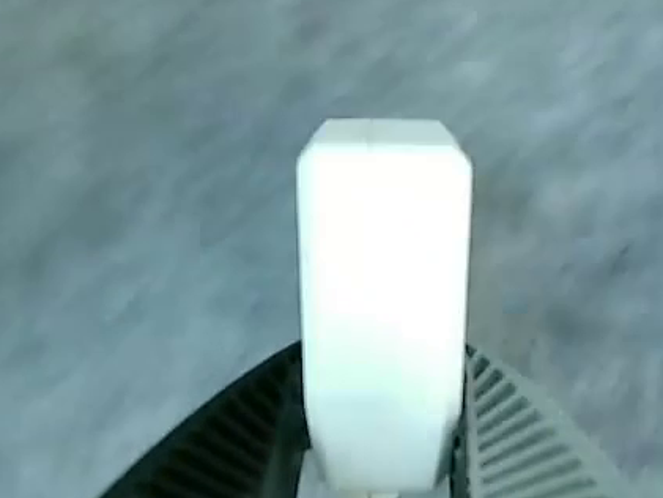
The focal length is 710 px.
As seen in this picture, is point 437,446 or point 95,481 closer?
point 437,446

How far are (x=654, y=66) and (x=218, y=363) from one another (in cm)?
9.9

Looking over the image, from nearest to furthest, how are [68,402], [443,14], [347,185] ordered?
[347,185]
[443,14]
[68,402]

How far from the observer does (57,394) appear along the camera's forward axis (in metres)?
0.155

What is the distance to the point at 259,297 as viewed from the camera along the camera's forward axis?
141mm

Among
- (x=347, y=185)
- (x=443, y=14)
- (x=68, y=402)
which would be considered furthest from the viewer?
(x=68, y=402)

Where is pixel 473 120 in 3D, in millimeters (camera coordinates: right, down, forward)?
(25, -22, 123)

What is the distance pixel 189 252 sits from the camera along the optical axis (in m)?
0.139

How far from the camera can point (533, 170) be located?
0.412 ft

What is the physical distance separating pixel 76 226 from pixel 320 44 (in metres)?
0.058

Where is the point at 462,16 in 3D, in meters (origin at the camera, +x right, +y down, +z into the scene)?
(0.022, -0.038, 0.117)

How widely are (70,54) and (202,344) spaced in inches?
2.34

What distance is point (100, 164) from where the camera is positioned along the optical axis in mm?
134

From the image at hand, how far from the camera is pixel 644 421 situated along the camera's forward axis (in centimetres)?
14.3

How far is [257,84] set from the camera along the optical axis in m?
0.125

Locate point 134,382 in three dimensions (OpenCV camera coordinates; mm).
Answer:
(-41, 28, 152)

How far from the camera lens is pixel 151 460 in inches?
3.77

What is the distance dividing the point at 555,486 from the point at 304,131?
0.072 meters

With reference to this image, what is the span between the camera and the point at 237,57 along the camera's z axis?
0.407 feet
